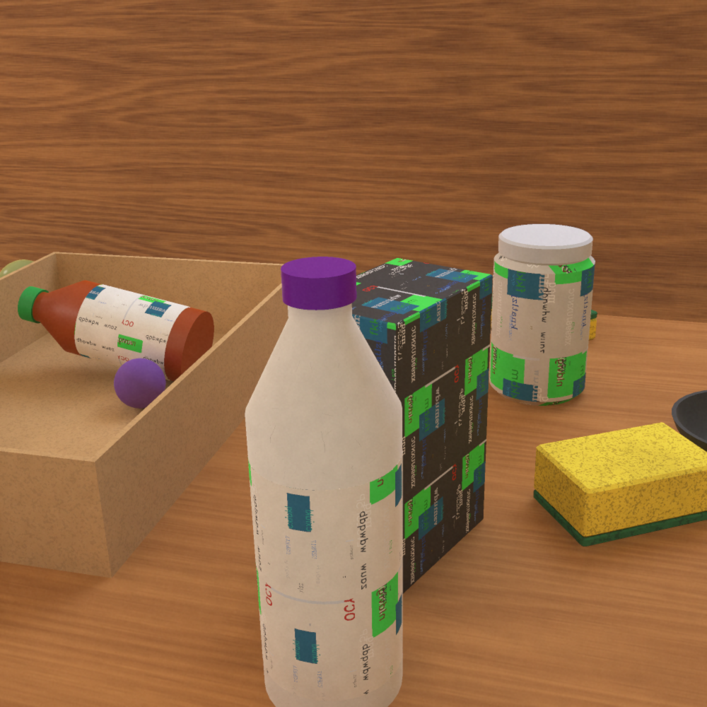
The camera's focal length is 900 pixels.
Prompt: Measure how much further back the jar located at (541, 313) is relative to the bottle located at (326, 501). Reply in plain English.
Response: The jar located at (541, 313) is 315 millimetres farther back.

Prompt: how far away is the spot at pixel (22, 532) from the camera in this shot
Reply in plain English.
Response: Its depth is about 514 millimetres.

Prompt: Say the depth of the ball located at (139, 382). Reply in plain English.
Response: About 690 millimetres.

